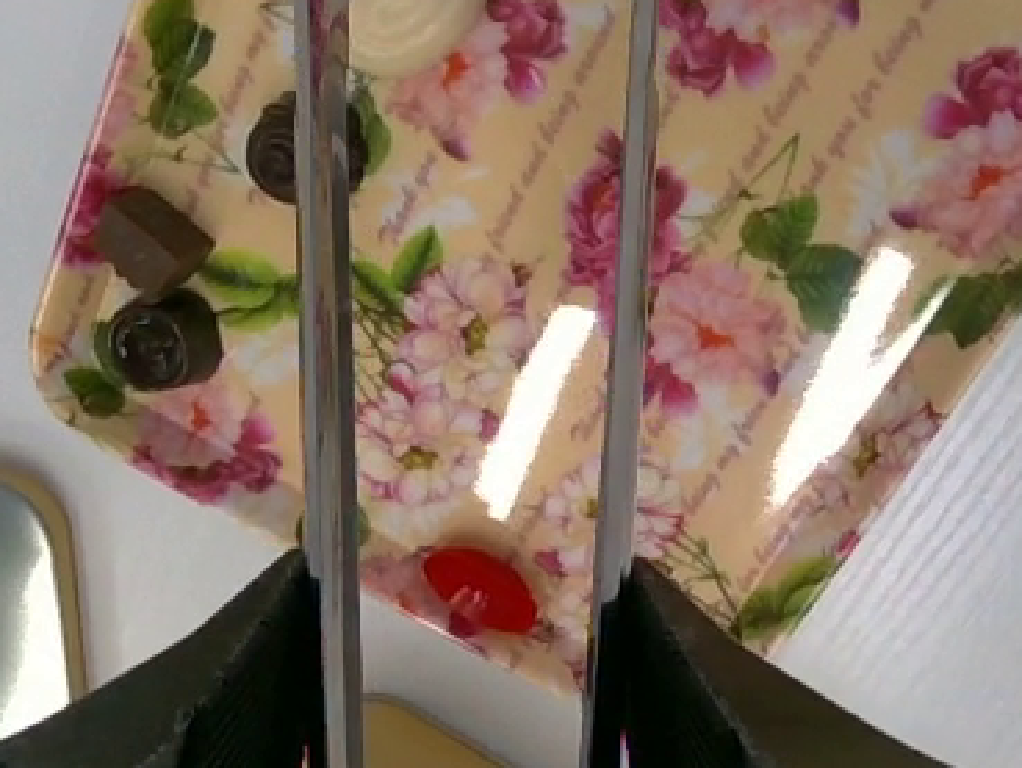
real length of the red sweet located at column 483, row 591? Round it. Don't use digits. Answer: Three centimetres
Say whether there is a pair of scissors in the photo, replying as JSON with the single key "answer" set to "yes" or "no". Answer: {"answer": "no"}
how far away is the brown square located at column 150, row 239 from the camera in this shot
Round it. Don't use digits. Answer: Twenty-seven centimetres
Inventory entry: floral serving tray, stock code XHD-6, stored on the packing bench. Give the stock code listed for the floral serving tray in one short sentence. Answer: The stock code is XHD-6.
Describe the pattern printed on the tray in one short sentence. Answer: It has pink and magenta flowers, green leaves and lines of cursive writing on a cream background.
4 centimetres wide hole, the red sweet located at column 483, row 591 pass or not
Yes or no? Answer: Yes
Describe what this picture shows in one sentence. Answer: A gripper with two long metal fingers is held over a glossy floral tray with several chocolate-like pieces and a shiny red oval on it, resting on a white surface.
